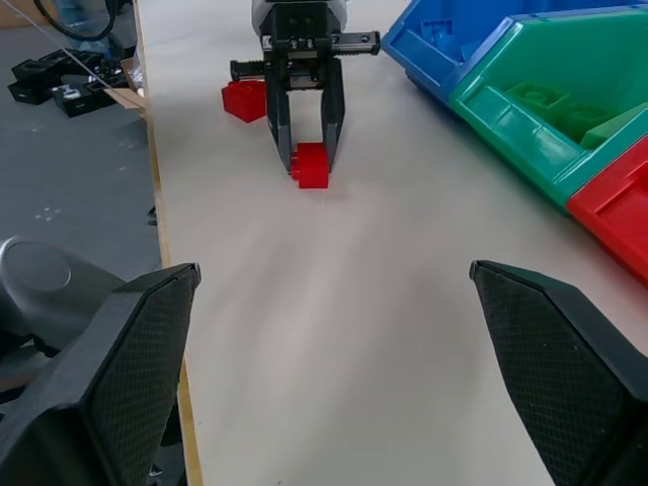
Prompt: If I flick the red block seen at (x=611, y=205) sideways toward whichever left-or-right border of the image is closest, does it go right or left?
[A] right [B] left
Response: A

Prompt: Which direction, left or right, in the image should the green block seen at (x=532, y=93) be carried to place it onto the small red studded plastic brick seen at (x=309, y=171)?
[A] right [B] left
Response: B

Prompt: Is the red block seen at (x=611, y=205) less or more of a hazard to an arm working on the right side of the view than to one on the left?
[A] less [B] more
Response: B

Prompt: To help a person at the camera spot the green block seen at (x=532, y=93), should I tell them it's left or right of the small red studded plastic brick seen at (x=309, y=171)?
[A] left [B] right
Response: B

